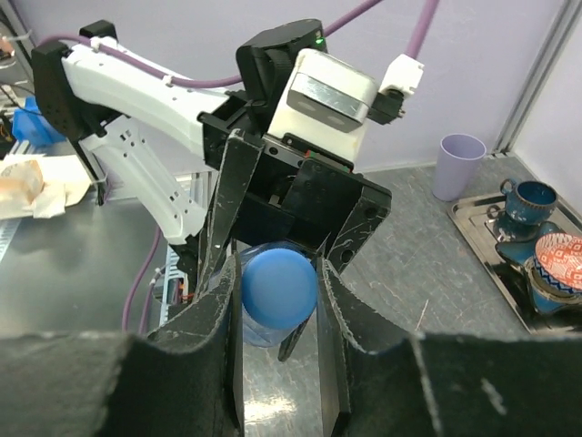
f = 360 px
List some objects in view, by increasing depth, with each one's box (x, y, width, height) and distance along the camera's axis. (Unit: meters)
1. orange patterned bowl: [534, 233, 48, 61], 0.634 m
2. blue ceramic mug: [500, 178, 58, 47], 0.685 m
3. metal tray: [448, 194, 134, 140], 0.740 m
4. purple plastic cup: [432, 134, 55, 67], 0.749 m

